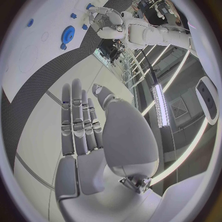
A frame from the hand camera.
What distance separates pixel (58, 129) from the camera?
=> 891 mm.
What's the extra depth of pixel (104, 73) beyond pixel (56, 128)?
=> Depth difference is 508 mm.
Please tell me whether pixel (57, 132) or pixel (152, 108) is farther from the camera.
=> My answer is pixel (152, 108).
